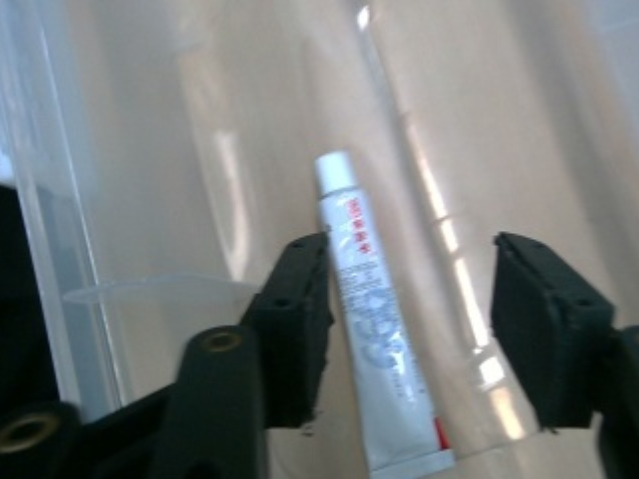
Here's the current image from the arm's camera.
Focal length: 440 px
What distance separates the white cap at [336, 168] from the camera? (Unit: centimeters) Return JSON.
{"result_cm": 17.7}
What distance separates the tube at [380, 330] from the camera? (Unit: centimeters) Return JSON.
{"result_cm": 15.5}
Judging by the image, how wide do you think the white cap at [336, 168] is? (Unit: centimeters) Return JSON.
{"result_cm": 1.4}
